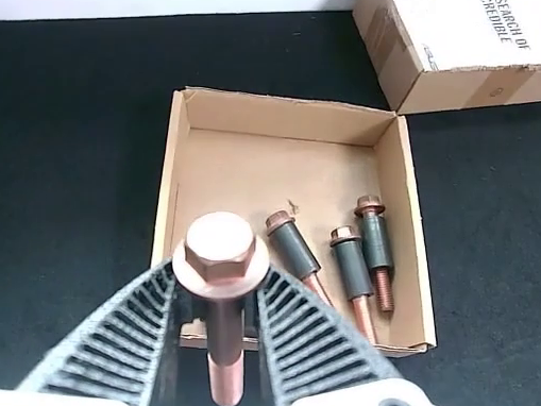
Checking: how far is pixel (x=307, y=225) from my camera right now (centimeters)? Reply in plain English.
About 30 cm.
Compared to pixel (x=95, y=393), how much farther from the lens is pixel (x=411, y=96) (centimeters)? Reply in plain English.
27 cm farther.
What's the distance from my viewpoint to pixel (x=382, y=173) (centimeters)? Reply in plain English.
Roughly 33 cm.
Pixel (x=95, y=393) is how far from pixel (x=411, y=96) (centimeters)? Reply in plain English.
About 32 cm.
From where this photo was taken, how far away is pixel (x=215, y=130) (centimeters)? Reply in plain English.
32 cm, roughly.
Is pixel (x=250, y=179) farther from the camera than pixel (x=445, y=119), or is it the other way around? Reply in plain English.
Pixel (x=445, y=119), it's more distant.
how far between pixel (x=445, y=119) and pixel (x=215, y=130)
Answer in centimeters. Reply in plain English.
Close to 18 cm.
